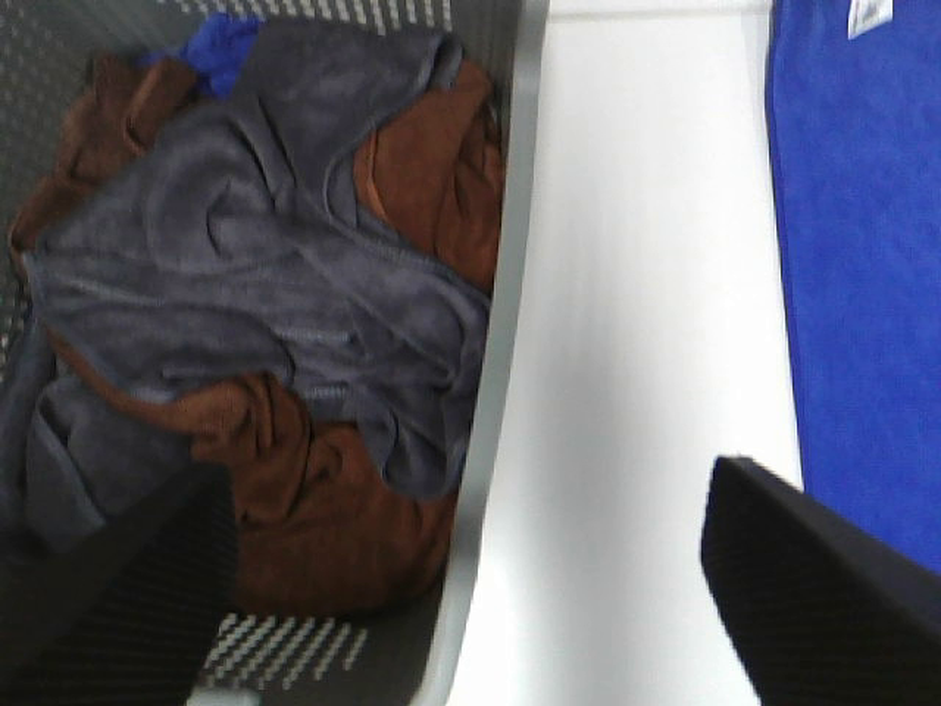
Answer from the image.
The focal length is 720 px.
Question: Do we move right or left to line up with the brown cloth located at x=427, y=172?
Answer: left

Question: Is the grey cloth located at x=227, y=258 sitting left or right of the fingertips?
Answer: left

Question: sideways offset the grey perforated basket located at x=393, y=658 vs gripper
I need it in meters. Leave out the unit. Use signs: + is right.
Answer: -0.030

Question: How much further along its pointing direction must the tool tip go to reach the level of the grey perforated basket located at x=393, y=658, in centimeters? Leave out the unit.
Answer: 14.3

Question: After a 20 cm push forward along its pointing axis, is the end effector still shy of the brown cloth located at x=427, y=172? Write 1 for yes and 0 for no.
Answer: 1

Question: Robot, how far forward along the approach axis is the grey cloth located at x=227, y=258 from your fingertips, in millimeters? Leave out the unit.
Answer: 271

